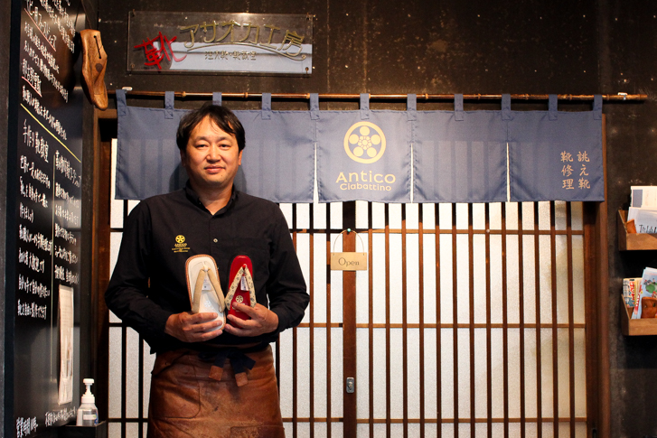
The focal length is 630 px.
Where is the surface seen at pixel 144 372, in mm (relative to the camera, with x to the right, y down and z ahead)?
(-1154, 961, 3960)

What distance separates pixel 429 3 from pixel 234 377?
2.79 meters

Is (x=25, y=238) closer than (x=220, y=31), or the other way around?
(x=25, y=238)

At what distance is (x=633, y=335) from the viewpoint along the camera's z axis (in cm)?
397

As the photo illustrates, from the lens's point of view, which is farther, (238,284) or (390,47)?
(390,47)

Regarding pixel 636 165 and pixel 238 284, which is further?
pixel 636 165

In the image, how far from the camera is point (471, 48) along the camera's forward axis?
13.8 feet

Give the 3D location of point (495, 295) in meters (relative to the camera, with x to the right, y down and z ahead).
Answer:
(1.09, 0.50, 4.14)

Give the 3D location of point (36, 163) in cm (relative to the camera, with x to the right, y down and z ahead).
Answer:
(-117, -22, 253)

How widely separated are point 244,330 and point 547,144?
245 centimetres

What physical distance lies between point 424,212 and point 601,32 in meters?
1.70

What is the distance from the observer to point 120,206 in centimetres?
408

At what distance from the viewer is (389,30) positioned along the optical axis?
417 cm

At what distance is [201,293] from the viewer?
8.19ft

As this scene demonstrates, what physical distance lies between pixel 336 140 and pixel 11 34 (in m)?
2.06

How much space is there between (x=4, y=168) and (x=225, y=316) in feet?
3.25

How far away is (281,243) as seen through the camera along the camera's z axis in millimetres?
3007

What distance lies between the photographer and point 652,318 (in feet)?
13.0

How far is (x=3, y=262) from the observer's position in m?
2.24

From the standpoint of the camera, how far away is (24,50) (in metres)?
2.38

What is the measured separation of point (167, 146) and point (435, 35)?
1882 millimetres
